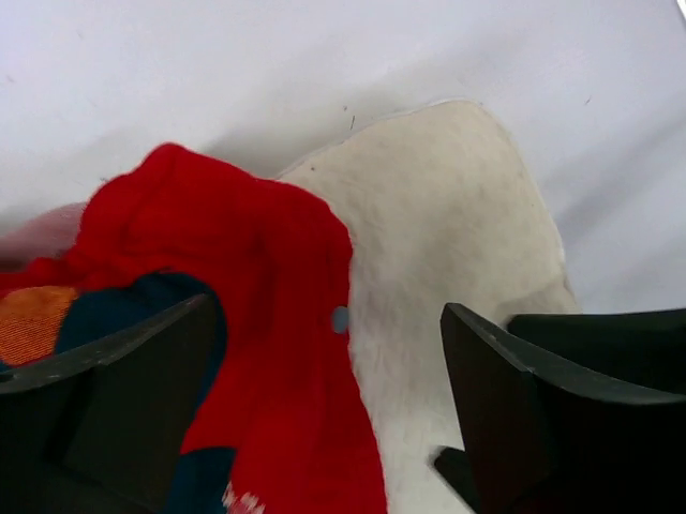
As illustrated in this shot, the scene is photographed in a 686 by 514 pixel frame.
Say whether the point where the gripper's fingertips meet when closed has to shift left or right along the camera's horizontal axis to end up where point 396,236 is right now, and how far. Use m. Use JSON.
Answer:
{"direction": "right", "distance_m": 0.035}

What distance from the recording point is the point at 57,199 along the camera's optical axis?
26.2cm

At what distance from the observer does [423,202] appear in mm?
233

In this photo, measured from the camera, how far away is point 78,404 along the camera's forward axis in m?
0.076

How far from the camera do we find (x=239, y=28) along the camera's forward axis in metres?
0.275

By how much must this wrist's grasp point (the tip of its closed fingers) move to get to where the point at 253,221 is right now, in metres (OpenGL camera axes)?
(-0.037, 0.036, -0.052)

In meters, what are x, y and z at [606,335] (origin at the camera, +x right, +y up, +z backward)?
(0.111, -0.032, -0.177)

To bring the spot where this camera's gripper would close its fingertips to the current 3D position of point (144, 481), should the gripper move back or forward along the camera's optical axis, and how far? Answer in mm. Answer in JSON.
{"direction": "back", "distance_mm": 48}

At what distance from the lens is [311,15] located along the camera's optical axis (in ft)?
0.929

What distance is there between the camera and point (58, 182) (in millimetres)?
262

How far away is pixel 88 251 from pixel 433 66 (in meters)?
0.254

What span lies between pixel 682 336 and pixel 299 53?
0.866 ft

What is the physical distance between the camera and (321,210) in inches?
8.24

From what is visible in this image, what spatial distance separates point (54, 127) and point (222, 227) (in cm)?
15.0

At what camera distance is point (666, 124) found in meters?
0.346

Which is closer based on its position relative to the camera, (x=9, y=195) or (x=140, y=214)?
(x=140, y=214)

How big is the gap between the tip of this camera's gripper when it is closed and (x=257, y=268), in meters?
0.070

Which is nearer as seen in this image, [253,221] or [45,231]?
[253,221]

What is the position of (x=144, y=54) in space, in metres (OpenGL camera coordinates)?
(-0.126, 0.132, -0.265)

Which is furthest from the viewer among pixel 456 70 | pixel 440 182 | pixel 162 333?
pixel 456 70

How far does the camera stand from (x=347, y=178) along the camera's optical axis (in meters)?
0.229

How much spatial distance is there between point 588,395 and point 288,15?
294mm

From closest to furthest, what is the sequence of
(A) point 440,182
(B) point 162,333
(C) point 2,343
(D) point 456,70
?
(B) point 162,333, (C) point 2,343, (A) point 440,182, (D) point 456,70

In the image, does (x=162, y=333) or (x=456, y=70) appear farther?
(x=456, y=70)

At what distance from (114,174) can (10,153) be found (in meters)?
0.059

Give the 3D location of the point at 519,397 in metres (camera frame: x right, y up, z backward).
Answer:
(0.035, -0.028, -0.084)

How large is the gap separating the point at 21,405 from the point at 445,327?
0.117 metres
